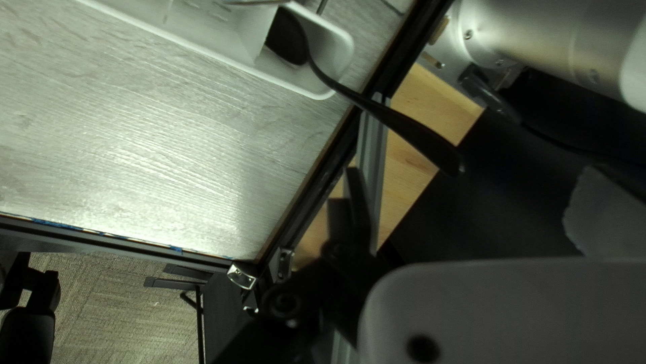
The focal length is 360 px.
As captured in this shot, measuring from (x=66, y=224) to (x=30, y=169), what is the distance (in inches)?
2.43

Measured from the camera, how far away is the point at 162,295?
63.50 inches

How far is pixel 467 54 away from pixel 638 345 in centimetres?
34.9

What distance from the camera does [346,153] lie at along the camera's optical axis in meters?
0.370

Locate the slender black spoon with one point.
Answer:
(404, 129)

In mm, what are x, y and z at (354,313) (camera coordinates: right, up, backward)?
(11, -42, -114)

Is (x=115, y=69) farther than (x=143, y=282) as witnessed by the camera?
No

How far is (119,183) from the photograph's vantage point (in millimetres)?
325

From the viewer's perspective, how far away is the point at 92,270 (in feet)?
4.681

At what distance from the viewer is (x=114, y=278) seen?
4.863ft

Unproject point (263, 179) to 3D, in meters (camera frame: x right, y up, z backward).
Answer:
(-0.057, 0.000, -0.372)

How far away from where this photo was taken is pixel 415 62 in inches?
14.03

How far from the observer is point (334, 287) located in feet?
0.341

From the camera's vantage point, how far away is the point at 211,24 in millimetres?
278

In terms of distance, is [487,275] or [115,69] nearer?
[487,275]

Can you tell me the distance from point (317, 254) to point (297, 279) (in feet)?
1.187

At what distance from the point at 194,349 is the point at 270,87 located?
191.6cm

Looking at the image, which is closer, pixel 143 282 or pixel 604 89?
pixel 604 89
